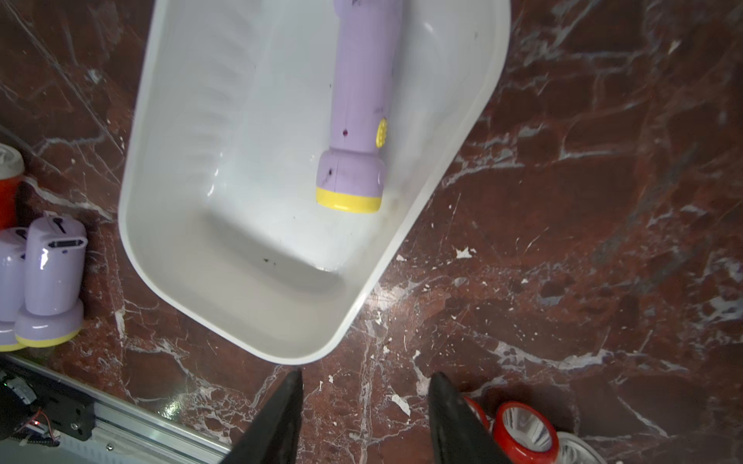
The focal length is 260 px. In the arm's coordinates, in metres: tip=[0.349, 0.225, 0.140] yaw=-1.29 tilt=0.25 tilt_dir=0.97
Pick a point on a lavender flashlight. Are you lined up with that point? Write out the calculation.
Lavender flashlight: at (352, 171)
Where the gripper would land: (389, 254)
Offset right in the picture ≈ -0.020 m
Offset up in the picture ≈ 0.066 m
Picture right, in the arm's axes = (cos(yaw), sin(yaw)) = (cos(-1.29), sin(-1.29)) = (0.277, -0.961)
Picture up, in the arm's axes = (-sin(yaw), cos(yaw)) = (0.961, 0.277)
Move = offset right × picture right + offset up × picture up = -0.020 × (0.277, -0.961) + 0.066 × (0.961, 0.277) = (0.058, 0.038) m
New position = tip + move = (0.349, 0.225) + (0.058, 0.038) = (0.407, 0.263) m
Distance to move = √(0.058² + 0.038²) = 0.069 m
Lined up (within 0.02 m)? 0.069 ≥ 0.02, so no
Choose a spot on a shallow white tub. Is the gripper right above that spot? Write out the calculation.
Shallow white tub: at (269, 265)
Where the gripper would land: (389, 254)
Offset right in the picture ≈ -0.107 m
Offset up in the picture ≈ -0.014 m
Picture right, in the arm's axes = (cos(yaw), sin(yaw)) = (cos(-1.29), sin(-1.29)) = (0.277, -0.961)
Picture up, in the arm's axes = (-sin(yaw), cos(yaw)) = (0.961, 0.277)
Move = offset right × picture right + offset up × picture up = -0.107 × (0.277, -0.961) + (-0.014) × (0.961, 0.277) = (-0.043, 0.099) m
New position = tip + move = (0.349, 0.225) + (-0.043, 0.099) = (0.306, 0.324) m
Distance to move = √((-0.043)² + 0.099²) = 0.108 m
Lined up (within 0.02 m)? 0.108 ≥ 0.02, so no
